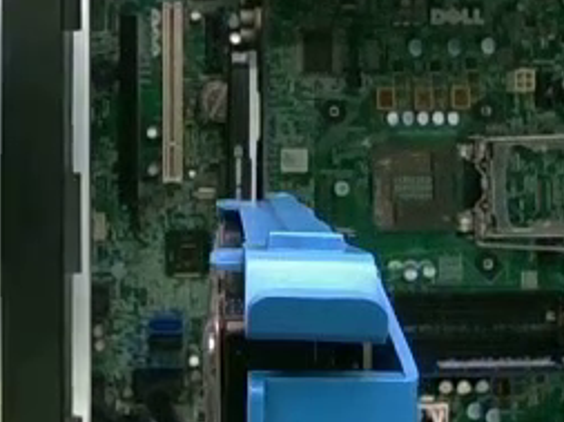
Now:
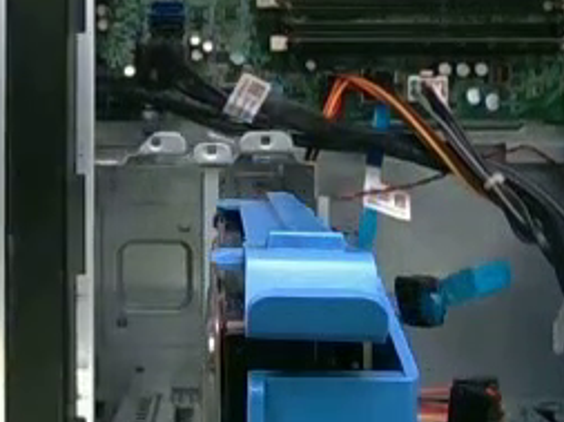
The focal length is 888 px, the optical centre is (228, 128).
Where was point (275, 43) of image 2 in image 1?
hidden
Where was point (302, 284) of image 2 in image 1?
on the gripper
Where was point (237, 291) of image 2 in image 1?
on the gripper
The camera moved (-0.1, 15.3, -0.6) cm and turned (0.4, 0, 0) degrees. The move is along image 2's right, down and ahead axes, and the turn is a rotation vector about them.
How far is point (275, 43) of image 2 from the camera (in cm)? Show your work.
Match in image 1: hidden, so can't triangulate
Depth by eye ≈ 41.2 cm
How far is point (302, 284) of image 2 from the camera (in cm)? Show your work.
Match in image 1: it moves with the camera, so can't triangulate
Depth by eye ≈ 11.6 cm
